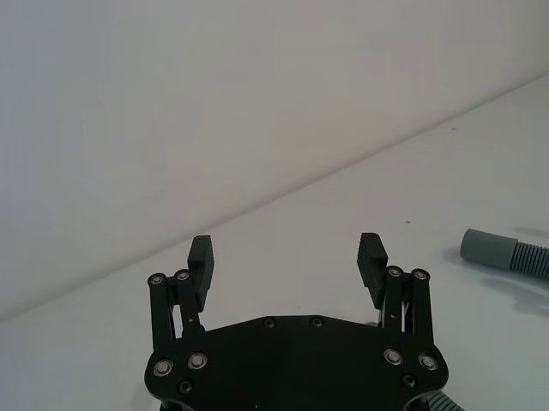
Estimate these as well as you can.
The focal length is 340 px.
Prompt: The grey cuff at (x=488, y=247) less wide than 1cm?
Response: no

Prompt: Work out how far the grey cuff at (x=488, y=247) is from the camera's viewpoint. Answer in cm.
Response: 27.4cm

